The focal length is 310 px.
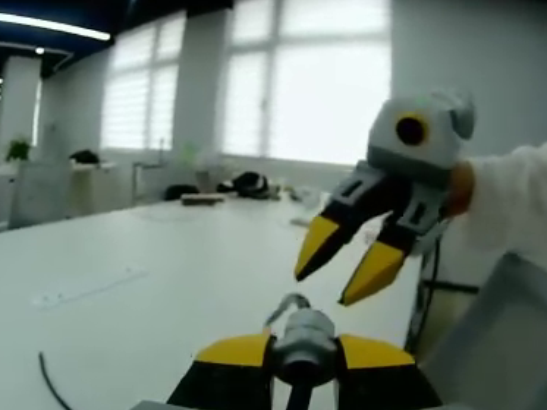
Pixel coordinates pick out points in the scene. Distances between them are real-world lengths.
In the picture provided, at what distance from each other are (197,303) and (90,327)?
21.6cm

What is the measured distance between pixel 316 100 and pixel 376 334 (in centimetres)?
233.6

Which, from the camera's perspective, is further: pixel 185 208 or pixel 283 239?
pixel 185 208

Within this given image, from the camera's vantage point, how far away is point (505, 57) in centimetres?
176.0

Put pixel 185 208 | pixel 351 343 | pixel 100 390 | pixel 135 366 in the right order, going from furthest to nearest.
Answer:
pixel 185 208, pixel 135 366, pixel 100 390, pixel 351 343

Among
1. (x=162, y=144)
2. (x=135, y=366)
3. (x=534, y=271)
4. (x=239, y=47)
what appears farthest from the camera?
(x=162, y=144)

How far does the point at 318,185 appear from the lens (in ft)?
8.648

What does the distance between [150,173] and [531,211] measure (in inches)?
71.24

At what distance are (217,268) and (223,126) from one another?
240.7cm

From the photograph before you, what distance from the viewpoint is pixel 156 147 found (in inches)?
132.48

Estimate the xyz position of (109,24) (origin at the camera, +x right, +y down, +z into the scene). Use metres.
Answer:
(-2.481, -2.597, 3.529)

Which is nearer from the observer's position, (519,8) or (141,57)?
(519,8)

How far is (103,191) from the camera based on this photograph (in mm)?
3085

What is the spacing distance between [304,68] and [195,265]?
226.7cm

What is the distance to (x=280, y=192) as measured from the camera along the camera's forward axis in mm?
1824

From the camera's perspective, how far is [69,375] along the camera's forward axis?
0.311m

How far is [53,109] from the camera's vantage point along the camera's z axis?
447.1cm

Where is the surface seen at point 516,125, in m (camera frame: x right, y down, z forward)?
(1.885, -0.620, 1.820)

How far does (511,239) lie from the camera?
251 mm

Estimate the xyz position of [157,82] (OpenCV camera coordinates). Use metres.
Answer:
(-1.374, -1.403, 3.250)

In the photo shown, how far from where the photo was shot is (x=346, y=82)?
7.848 ft

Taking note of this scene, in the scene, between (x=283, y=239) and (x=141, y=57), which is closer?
(x=283, y=239)

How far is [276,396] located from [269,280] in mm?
369
